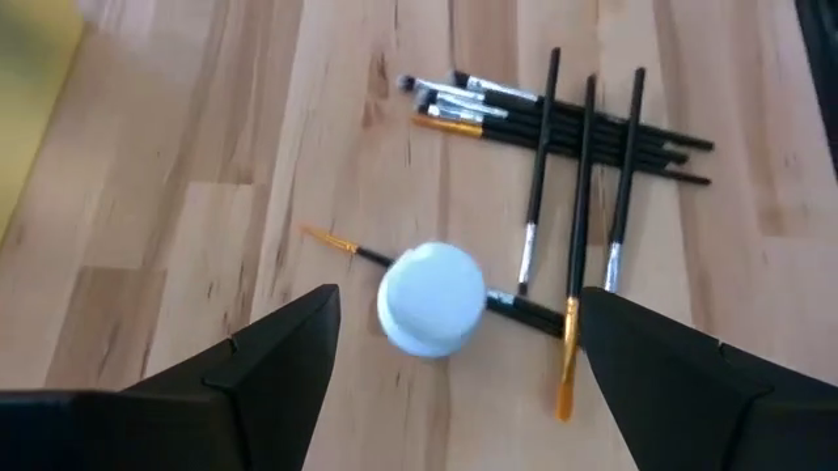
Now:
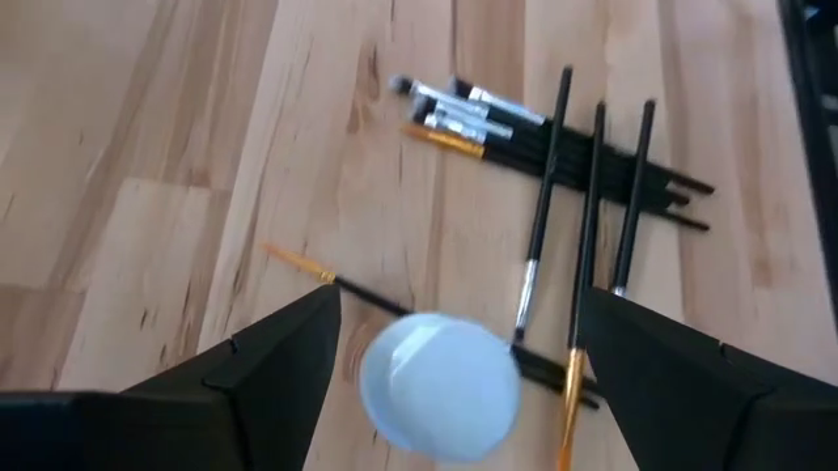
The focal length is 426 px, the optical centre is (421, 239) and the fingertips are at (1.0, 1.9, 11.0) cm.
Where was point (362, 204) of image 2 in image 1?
[377, 187]
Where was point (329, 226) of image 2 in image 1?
[351, 207]
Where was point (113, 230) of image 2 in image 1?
[184, 223]
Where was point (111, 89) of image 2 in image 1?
[176, 112]
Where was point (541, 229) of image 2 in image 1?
[537, 195]
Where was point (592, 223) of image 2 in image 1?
[585, 184]
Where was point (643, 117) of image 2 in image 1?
[634, 84]
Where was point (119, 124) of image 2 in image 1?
[183, 140]
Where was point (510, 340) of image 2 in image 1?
[514, 293]
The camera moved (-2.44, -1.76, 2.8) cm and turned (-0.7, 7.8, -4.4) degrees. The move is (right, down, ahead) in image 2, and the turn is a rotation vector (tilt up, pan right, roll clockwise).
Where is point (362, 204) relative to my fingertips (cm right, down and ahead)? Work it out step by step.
Match in image 1: (377, 187)
Lens distortion: small
Without the rotation = (377, 187) rotated by (0.7, -7.8, 4.4) degrees = (322, 175)
Shift in x = 322 - 362 = -40 px
Pixels from centre = 322 - 421 = -99 px
Depth = (focal length · move right - pixels from centre · move ahead) / shift = (426 · (-2.44) - (-99) · 2.8) / (-40) = (-1039.44 - (-277.2)) / (-40) = -762.24 / (-40) = 19.1 cm
Right of the camera = (x - centre x) · depth / focal length = (362 - 421) · 19.1 / 426 = -2.6 cm
Down from the camera = (y - centre y) · depth / focal length = (204 - 239) · 19.1 / 426 = -1.6 cm
Offset = (right, down, depth) - fingertips = (-2.6, -1.6, 19.1) - (1.0, 1.9, 11.0) = (-3.6, -3.5, 8.1) cm
If I closed now, would that point be between the fingertips? no
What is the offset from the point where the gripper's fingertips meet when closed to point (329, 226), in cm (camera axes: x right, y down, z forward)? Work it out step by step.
Match in image 1: (351, 207)
Lens distortion: small
Without the rotation = (351, 207) rotated by (0.7, -7.8, 4.4) degrees = (293, 193)
Shift in x = 293 - 329 = -36 px
Pixels from centre = 293 - 421 = -128 px
Depth = (focal length · move right - pixels from centre · move ahead) / shift = (426 · (-2.44) - (-128) · 2.8) / (-36) = (-1039.44 - (-358.4)) / (-36) = -681.04 / (-36) = 18.9 cm
Right of the camera = (x - centre x) · depth / focal length = (329 - 421) · 18.9 / 426 = -4.1 cm
Down from the camera = (y - centre y) · depth / focal length = (226 - 239) · 18.9 / 426 = -0.6 cm
Offset = (right, down, depth) - fingertips = (-4.1, -0.6, 18.9) - (1.0, 1.9, 11.0) = (-5.1, -2.5, 7.9) cm
If I closed now, would that point be between the fingertips? no
